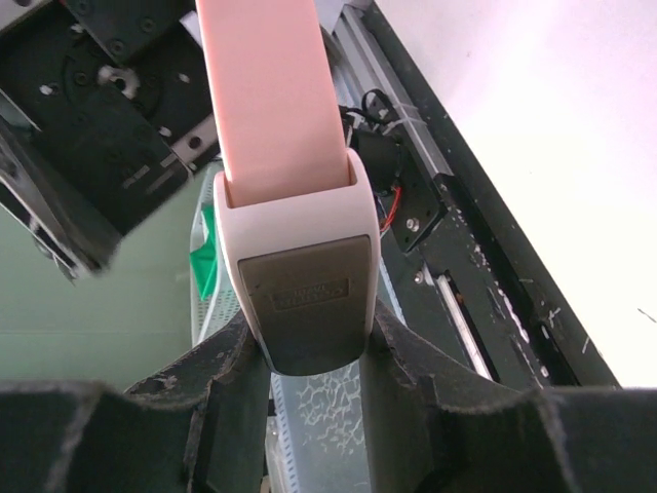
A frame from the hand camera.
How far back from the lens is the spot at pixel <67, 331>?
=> approx. 161.7 cm
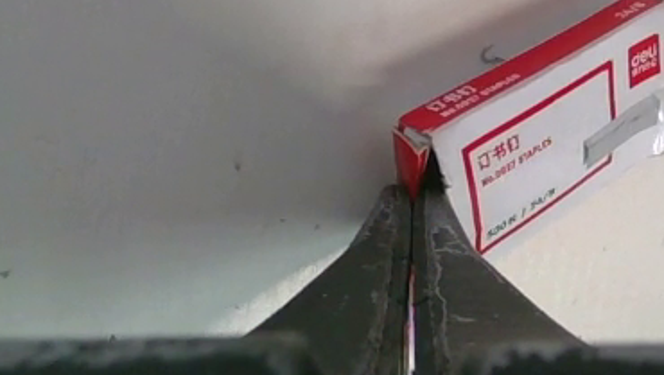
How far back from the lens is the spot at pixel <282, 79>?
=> approx. 13.1 cm
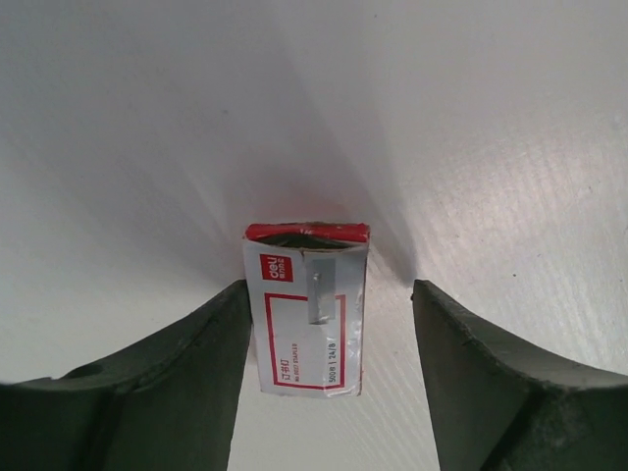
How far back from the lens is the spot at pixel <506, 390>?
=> approx. 6.5 cm
